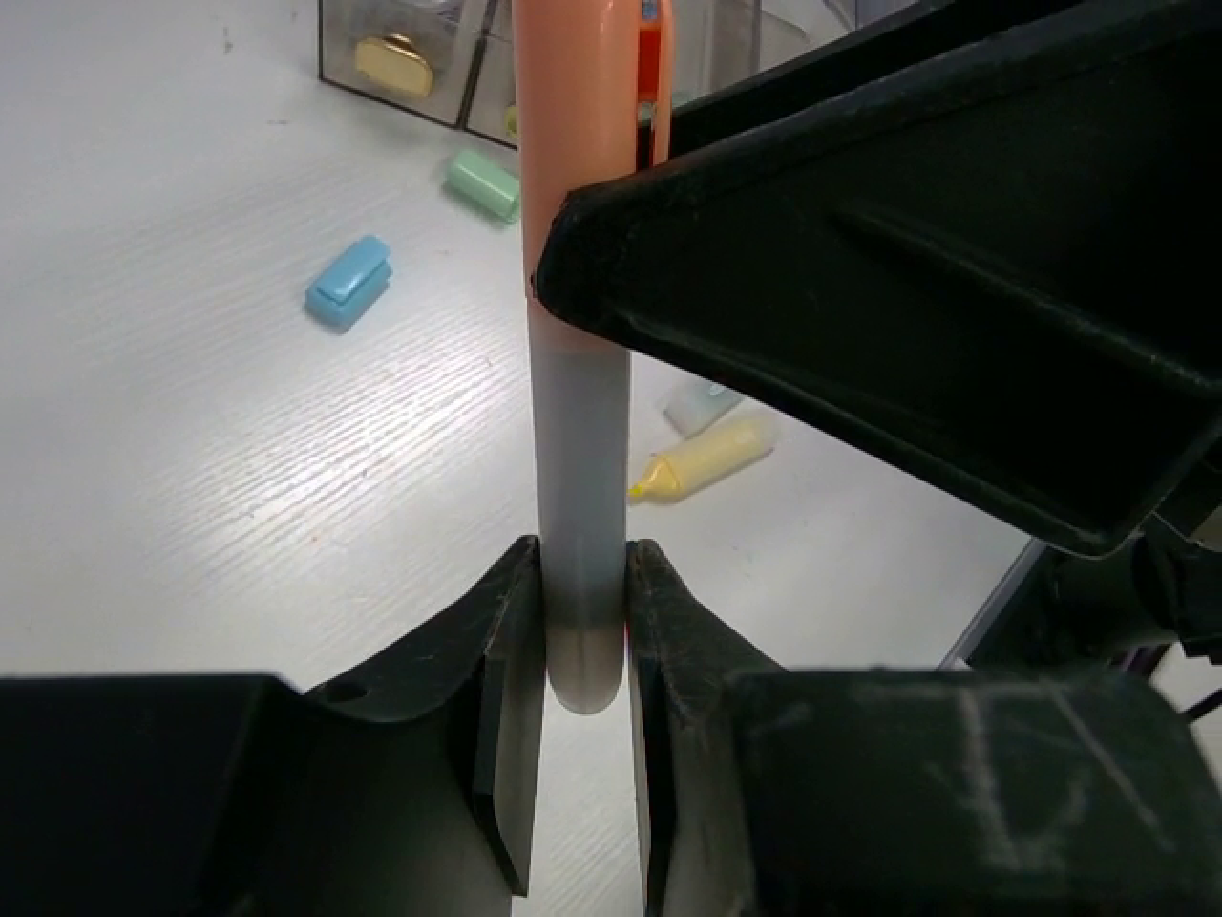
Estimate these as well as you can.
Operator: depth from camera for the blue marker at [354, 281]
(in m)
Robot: 0.353 m.
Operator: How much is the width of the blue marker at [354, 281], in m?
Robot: 0.025 m.
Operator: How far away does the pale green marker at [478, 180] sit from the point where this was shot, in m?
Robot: 0.400 m.
